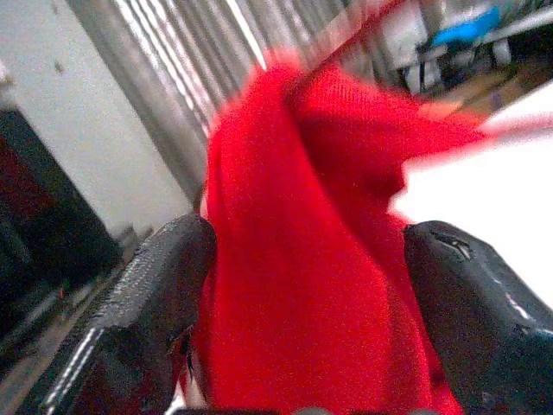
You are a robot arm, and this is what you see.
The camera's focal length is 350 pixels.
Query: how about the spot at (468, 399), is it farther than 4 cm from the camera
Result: Yes.
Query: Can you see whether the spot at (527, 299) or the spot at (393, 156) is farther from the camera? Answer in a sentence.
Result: Given the spot at (527, 299) and the spot at (393, 156), the farther one from the lens is the spot at (393, 156).
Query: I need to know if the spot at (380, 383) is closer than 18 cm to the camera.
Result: Yes.
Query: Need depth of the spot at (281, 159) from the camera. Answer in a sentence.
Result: As far as I can tell, the spot at (281, 159) is 9.4 cm from the camera.
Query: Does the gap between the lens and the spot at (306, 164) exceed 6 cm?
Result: Yes.
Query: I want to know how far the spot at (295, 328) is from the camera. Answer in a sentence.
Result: Along the camera's viewing axis, the spot at (295, 328) is 10.0 cm out.
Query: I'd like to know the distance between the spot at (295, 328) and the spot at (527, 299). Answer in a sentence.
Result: The real-world distance between the spot at (295, 328) and the spot at (527, 299) is approximately 5.8 cm.
